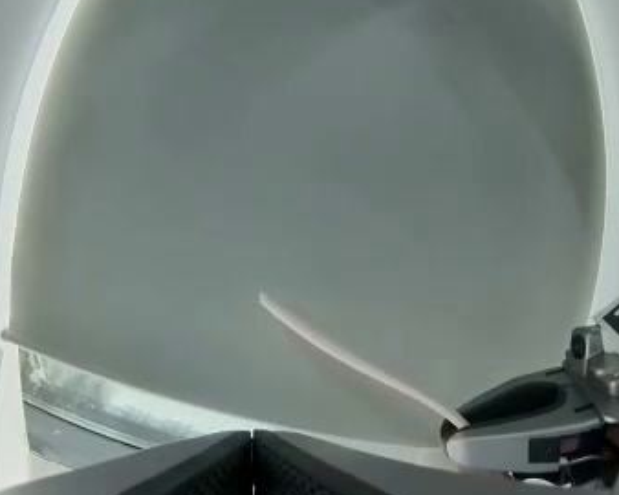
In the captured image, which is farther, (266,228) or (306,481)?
(266,228)

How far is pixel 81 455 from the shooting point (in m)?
0.312

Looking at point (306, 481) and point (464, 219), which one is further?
point (464, 219)

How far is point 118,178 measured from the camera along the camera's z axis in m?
0.244

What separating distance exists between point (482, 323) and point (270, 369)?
244 mm

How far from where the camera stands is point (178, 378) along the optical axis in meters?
0.252

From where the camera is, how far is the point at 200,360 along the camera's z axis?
0.256 metres

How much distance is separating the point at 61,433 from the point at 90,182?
526mm

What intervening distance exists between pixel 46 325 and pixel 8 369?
143 mm

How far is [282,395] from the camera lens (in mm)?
268

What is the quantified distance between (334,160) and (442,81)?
157 millimetres

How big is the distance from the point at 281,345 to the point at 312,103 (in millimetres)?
242

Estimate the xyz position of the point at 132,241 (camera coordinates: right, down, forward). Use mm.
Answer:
(-178, -12, 247)

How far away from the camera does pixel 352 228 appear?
27.2cm

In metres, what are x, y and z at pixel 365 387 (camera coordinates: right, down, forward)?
(0.065, 0.149, 0.278)

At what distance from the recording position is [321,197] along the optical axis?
0.268 m

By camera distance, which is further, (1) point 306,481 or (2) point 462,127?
(2) point 462,127

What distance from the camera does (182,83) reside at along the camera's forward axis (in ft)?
0.824

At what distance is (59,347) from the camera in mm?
232

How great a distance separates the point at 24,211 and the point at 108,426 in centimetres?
48.4

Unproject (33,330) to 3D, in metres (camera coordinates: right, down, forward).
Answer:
(-0.338, 0.091, 0.227)
